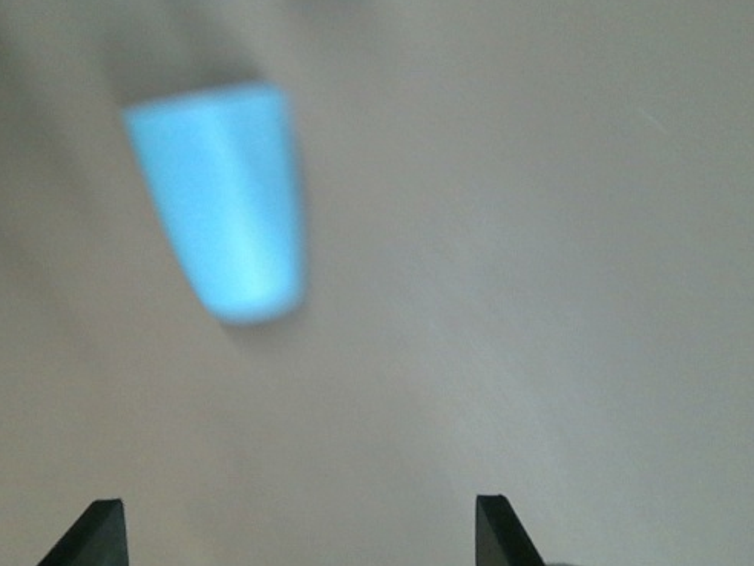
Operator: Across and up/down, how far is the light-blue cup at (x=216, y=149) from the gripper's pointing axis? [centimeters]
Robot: You'd move 4.5 cm to the left and 11.0 cm up.
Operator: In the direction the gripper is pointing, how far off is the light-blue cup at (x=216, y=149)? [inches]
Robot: Still 4.7 in.
